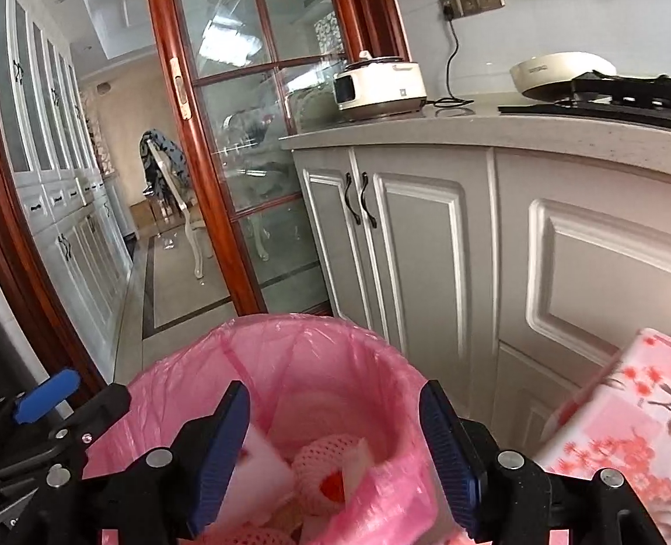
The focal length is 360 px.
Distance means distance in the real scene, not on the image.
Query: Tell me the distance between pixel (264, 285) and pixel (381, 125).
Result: That's roughly 89.7 cm.
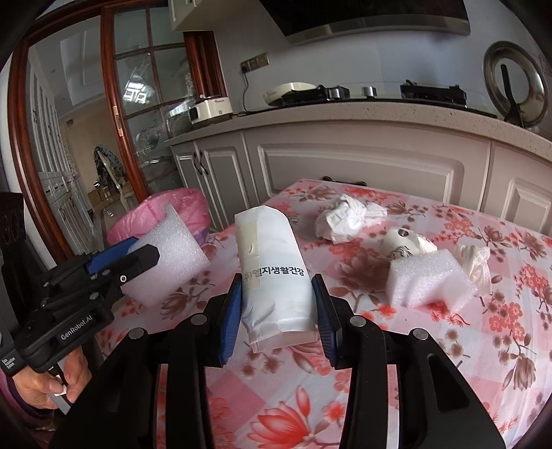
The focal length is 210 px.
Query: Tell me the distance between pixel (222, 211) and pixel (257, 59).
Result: That's roughly 100.0 cm.
